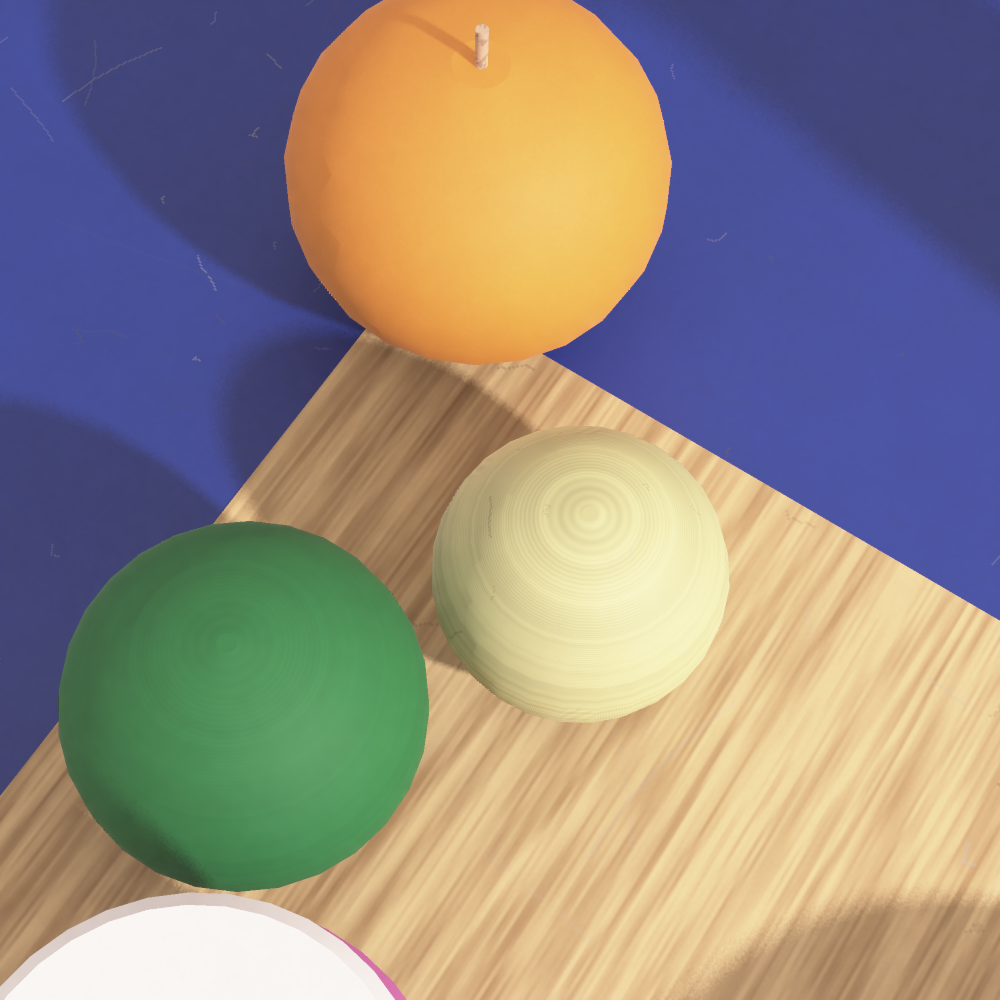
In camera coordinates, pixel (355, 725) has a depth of 318 millimeters.
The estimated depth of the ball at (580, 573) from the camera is 332 millimeters.
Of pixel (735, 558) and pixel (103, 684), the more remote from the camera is pixel (735, 558).
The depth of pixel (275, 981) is 234 millimeters.
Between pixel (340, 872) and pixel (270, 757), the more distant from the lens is pixel (340, 872).
